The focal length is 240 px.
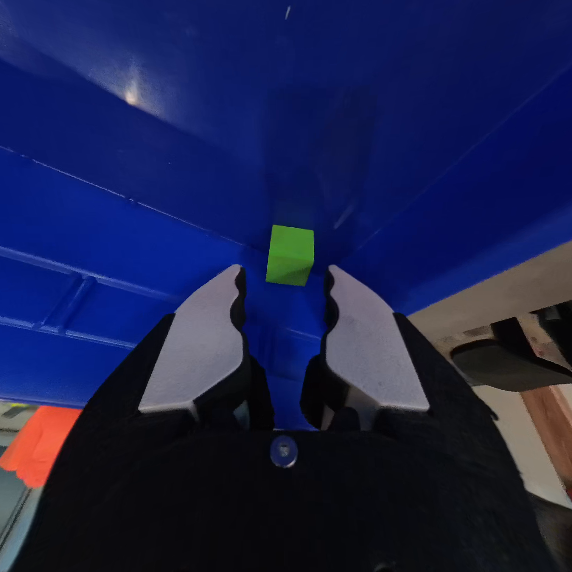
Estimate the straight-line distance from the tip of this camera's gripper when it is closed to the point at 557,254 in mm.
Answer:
175

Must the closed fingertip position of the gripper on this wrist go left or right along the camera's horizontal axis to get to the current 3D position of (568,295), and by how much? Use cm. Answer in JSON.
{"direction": "right", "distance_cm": 22.2}

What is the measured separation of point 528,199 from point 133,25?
0.144m

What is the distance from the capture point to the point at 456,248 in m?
0.098

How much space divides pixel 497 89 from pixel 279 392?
0.511 feet

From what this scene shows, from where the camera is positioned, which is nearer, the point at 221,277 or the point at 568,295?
the point at 221,277

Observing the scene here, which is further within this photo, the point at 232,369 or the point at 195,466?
the point at 232,369

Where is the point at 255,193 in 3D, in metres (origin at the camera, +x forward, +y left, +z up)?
(0.127, 0.016, 0.049)

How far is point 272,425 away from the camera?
0.114 metres

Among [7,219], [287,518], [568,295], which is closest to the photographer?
[287,518]

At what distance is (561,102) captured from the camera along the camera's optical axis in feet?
0.263

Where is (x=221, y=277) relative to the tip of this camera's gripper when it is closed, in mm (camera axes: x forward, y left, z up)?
(-30, 30, -6)

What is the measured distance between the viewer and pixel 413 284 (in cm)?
11.2

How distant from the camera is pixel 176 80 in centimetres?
9.1

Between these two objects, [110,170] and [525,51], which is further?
[110,170]

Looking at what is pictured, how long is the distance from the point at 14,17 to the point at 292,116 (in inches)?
3.79

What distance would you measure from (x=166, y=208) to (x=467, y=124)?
0.484 ft

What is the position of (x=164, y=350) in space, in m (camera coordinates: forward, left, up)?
(0.077, 0.039, -0.021)

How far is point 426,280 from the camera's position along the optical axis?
0.106m

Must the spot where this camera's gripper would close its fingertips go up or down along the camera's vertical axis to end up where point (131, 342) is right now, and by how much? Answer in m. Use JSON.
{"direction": "down", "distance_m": 0.035}

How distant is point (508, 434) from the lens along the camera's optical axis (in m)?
2.201

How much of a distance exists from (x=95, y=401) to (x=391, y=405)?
7.7 centimetres

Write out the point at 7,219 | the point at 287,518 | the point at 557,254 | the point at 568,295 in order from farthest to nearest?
the point at 568,295 → the point at 557,254 → the point at 7,219 → the point at 287,518

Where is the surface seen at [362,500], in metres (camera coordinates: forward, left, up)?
(0.043, -0.014, -0.038)

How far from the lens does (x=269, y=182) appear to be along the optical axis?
121 mm

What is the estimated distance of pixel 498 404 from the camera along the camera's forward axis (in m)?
2.385
